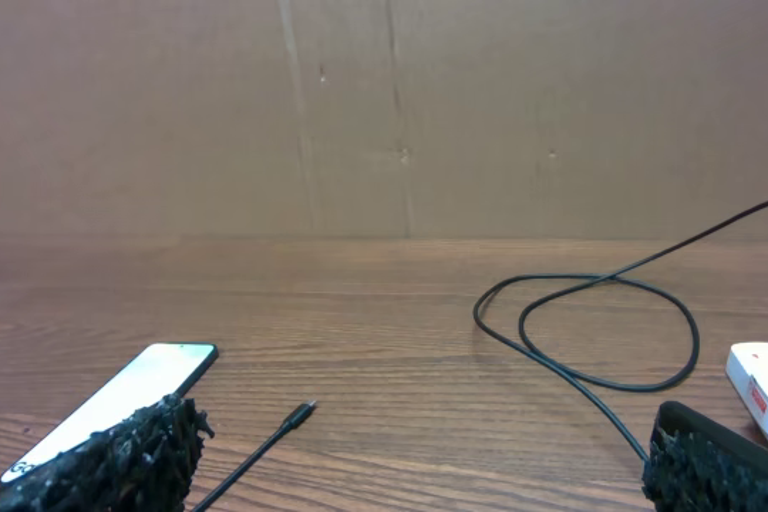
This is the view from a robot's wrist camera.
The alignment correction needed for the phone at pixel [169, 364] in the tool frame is 0.237 m to the left and 0.192 m down.
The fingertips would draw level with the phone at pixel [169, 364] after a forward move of 0.262 m.
